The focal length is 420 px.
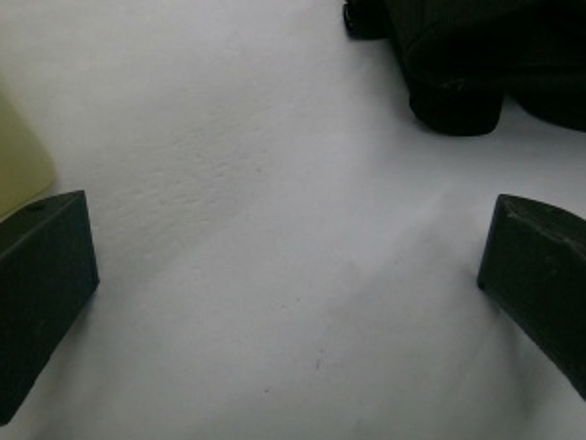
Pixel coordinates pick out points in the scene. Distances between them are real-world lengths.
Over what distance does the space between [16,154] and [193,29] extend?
2.71 inches

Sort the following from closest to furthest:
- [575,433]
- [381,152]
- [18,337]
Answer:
[18,337], [575,433], [381,152]

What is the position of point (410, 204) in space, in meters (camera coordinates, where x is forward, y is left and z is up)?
(0.109, -0.029, 0.004)

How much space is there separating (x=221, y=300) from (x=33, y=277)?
4.0 cm

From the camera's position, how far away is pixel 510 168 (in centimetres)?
11.6

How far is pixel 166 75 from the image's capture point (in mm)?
120

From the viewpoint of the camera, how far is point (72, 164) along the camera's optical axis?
0.106 metres

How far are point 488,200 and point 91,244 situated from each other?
0.098 metres

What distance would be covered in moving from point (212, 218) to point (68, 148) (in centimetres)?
4.5

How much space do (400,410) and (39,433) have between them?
0.075m

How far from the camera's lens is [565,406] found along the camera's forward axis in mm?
92

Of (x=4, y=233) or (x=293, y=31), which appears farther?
(x=293, y=31)

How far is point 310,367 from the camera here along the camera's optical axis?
90mm

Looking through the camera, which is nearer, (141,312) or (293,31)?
(141,312)

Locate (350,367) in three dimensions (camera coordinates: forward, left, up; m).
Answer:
(0.091, -0.012, -0.032)

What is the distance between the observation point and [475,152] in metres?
0.117

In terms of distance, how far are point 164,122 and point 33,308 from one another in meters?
0.064

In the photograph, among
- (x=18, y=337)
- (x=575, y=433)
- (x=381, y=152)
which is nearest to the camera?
(x=18, y=337)

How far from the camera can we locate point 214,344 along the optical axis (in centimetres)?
9.0

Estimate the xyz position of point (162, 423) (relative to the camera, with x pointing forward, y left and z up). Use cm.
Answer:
(8.3, 2.7, -4.2)

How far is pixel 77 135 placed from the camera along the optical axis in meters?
0.110

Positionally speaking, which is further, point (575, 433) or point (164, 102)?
point (164, 102)

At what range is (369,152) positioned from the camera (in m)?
0.114
